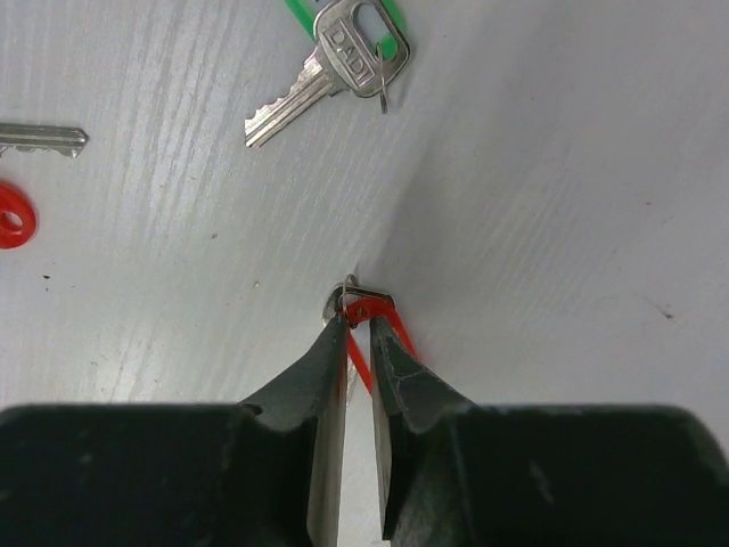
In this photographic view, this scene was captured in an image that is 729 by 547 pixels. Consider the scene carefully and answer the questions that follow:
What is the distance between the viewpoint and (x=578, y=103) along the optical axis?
0.126 metres

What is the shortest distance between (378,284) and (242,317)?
0.049 m

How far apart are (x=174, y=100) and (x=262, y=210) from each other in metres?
0.039

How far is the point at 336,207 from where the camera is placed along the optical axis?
139 mm

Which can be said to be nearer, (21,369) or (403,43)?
(403,43)

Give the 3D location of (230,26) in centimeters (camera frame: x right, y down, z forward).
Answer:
(-3.6, -6.6, 11.7)

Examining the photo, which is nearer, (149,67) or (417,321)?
(149,67)

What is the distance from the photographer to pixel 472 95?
0.125 meters

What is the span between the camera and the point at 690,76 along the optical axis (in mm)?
124

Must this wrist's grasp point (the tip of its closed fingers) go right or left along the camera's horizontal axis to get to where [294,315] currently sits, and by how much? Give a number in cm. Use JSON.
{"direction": "left", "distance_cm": 2.2}

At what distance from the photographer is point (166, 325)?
156 millimetres

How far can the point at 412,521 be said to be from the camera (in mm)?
60

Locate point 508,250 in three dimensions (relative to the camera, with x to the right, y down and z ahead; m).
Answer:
(0.047, -0.008, 0.145)

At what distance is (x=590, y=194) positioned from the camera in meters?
0.138

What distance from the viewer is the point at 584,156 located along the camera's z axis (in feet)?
0.436

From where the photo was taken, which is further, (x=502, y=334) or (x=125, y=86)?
(x=502, y=334)

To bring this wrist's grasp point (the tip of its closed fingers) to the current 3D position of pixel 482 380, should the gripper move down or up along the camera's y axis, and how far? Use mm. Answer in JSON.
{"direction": "down", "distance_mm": 23}

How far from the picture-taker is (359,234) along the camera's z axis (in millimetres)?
142

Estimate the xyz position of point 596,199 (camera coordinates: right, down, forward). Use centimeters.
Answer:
(7.3, -2.4, 13.9)

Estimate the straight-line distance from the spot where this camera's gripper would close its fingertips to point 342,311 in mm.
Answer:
8

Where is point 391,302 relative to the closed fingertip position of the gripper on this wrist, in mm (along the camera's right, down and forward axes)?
(11, -7, 2)

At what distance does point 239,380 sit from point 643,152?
6.09 inches

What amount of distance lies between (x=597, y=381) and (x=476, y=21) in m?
0.133

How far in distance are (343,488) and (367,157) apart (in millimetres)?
141

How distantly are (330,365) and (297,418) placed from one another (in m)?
0.032
